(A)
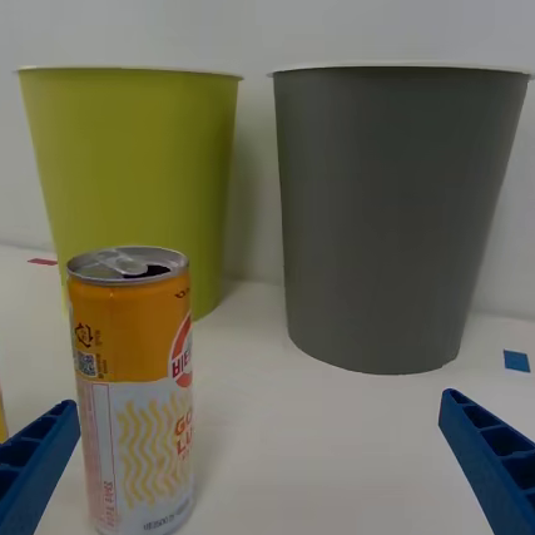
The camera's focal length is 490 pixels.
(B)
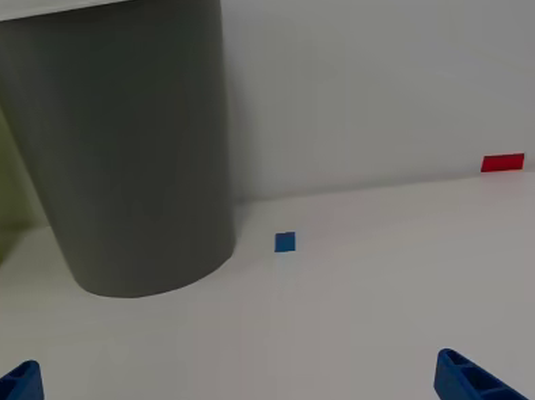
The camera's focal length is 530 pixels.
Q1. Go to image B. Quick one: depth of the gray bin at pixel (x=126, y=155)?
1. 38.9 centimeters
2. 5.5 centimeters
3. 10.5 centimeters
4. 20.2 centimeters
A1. 1. 38.9 centimeters

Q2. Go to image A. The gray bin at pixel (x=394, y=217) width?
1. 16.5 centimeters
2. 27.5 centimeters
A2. 1. 16.5 centimeters

